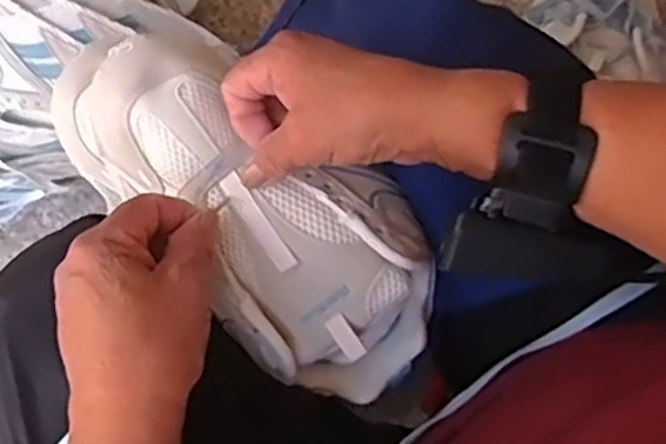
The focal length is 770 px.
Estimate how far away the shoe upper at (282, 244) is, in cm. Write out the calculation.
Opposite edges: (94, 44), (409, 371)
Physical size ≈ 24.5 cm
Size in the image = sqrt((409 - 94)^2 + (371 - 44)^2) = 454 px
Depth = focal length * physical size / size in the image = 770 * 24.5 / 454 = 41.6 cm
